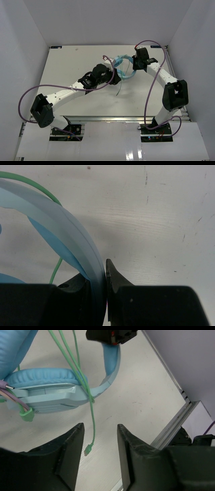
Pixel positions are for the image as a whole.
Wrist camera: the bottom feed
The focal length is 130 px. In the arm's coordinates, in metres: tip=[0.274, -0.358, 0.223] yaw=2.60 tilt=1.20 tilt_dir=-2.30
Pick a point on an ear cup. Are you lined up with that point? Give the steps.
Ear cup: at (50, 377)
Where the gripper would land if lowered straight down: (66, 438)
Offset right in the picture ≈ -0.059 m
Offset up in the picture ≈ 0.055 m
Picture right, in the arm's axes = (cos(yaw), sin(yaw)) = (cos(2.60), sin(2.60)) = (-0.857, 0.516)
Picture up, in the arm's axes = (-sin(yaw), cos(yaw)) = (-0.516, -0.857)
Move = offset right × picture right + offset up × picture up = -0.059 × (-0.857, 0.516) + 0.055 × (-0.516, -0.857) = (0.022, -0.078) m
Target = tip + move = (0.274, -0.358) + (0.022, -0.078) = (0.296, -0.436) m
Distance to move = √(0.022² + (-0.078)²) = 0.081 m
Lined up (within 0.02 m)? 0.081 ≥ 0.02, so no
